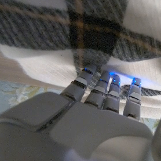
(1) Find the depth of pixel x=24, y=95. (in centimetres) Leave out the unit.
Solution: 43.7
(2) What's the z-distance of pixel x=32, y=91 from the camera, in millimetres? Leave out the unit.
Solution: 440
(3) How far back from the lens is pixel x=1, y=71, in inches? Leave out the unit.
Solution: 13.1
